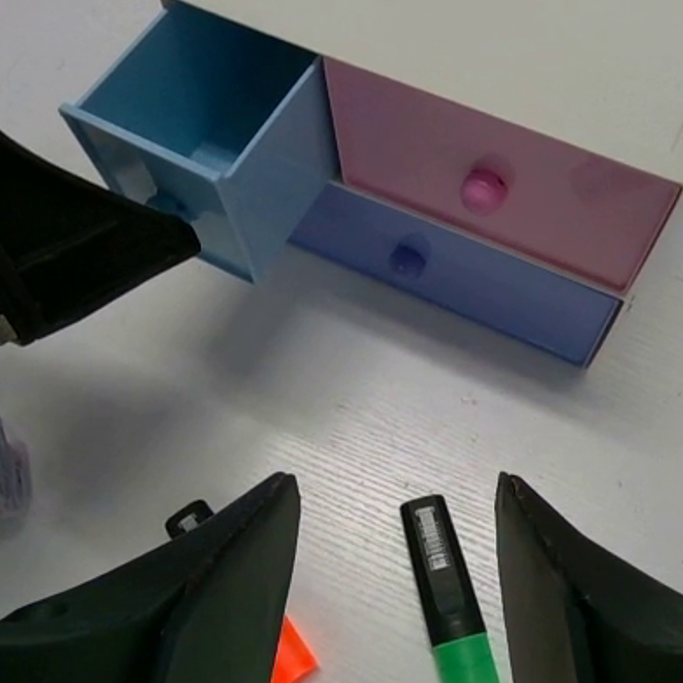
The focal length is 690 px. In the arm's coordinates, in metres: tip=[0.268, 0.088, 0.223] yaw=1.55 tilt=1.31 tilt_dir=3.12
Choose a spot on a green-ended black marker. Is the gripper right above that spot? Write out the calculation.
Green-ended black marker: at (453, 619)
Spot straight below the gripper: (410, 622)
Error right in the image ≈ 0.020 m
Error up in the image ≈ -0.001 m
Image right, in the arm's axes = (cos(yaw), sin(yaw)) = (cos(1.55), sin(1.55)) = (0.021, 1.000)
Image up, in the arm's axes = (-sin(yaw), cos(yaw)) = (-1.000, 0.021)
Move = error right × image right + error up × image up = 0.020 × (0.021, 1.000) + (-0.001) × (-1.000, 0.021) = (0.001, 0.020) m
Goal = tip + move = (0.268, 0.088) + (0.001, 0.020) = (0.269, 0.108) m
Distance to move = √(0.001² + 0.020²) = 0.02002 m
Lined up (within 0.02 m)? 0.02002 ≥ 0.02, so no
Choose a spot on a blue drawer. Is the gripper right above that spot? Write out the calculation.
Blue drawer: at (205, 126)
Spot straight below the gripper: (410, 622)
Error right in the image ≈ -0.102 m
Error up in the image ≈ 0.219 m
Image right, in the arm's axes = (cos(yaw), sin(yaw)) = (cos(1.55), sin(1.55)) = (0.021, 1.000)
Image up, in the arm's axes = (-sin(yaw), cos(yaw)) = (-1.000, 0.021)
Move = error right × image right + error up × image up = -0.102 × (0.021, 1.000) + 0.219 × (-1.000, 0.021) = (-0.221, -0.097) m
Goal = tip + move = (0.268, 0.088) + (-0.221, -0.097) = (0.047, -0.009) m
Distance to move = √((-0.221)² + (-0.097)²) = 0.241 m
Lined up (within 0.02 m)? 0.241 ≥ 0.02, so no
